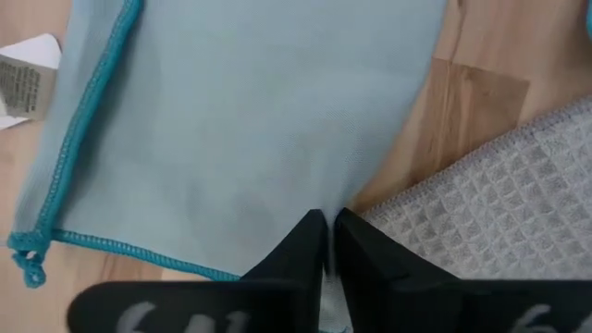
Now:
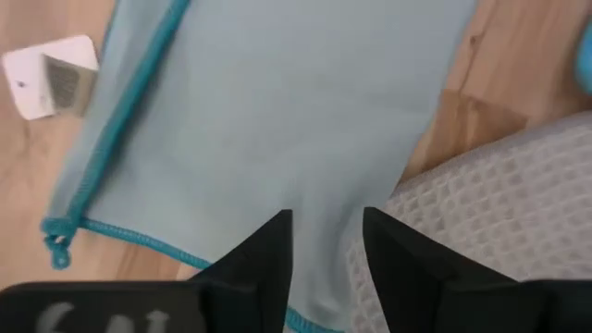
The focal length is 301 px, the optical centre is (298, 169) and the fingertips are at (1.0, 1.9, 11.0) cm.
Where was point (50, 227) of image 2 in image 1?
[18, 242]
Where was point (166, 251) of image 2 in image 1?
[149, 258]
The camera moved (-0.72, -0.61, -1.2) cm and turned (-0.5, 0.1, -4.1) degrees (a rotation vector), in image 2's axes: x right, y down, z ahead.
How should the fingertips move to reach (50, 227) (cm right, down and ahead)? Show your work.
Match in image 1: (18, 242)
Lens distortion: small
Corrected for the turn = (18, 242) rotated by (0.5, -0.1, 4.1) degrees = (13, 219)
Disparity in x = 13 - 50 = -37 px
Pixels from centre = 13 - 298 = -285 px
Depth = (focal length · move right - pixels from centre · move ahead) / disparity = (301 · (-0.72) - (-285) · (-1.2)) / (-37) = (-216.72 - 342) / (-37) = -558.72 / (-37) = 15.1 cm
Right of the camera ≈ -12.7 cm
Down from the camera ≈ 2.9 cm
Offset = (right, down, depth) - fingertips = (-12.7, 2.9, 15.1) - (1.0, 1.9, 11.0) = (-13.7, 1.0, 4.1) cm
Is that point where the fingertips would close? no
